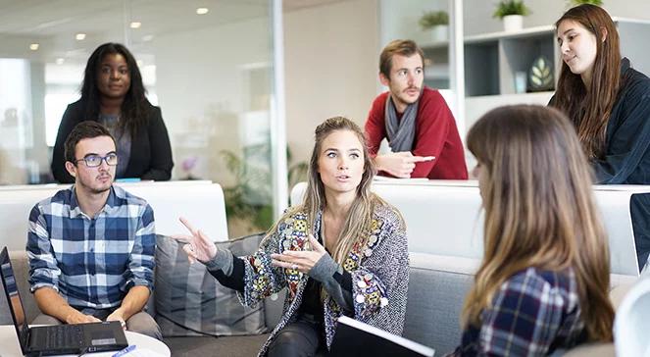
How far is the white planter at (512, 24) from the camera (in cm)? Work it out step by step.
Endpoints: (502, 21), (523, 21)
True size ≈ 14.6 cm
Size in the image = 523 - 502 = 21 px
Focal length ≈ 910 px
Depth = focal length × true size / size in the image = 910 × 14.6 / 21 = 632.7 cm
